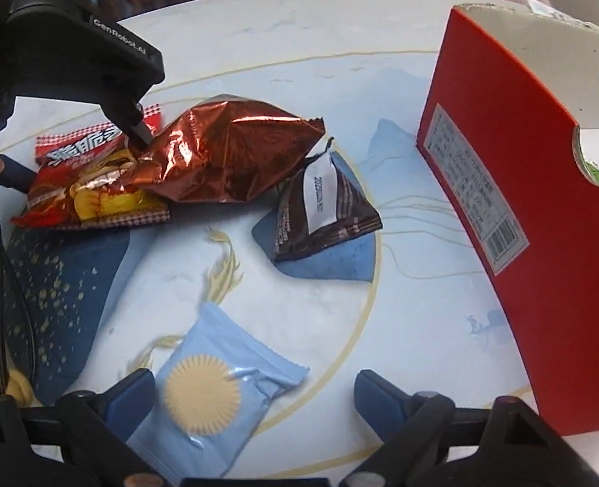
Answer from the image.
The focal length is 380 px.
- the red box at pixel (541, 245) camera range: 152 millimetres
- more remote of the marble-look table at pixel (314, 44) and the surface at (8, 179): the marble-look table at pixel (314, 44)
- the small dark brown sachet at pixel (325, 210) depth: 189 millimetres
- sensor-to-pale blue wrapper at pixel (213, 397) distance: 149 millimetres
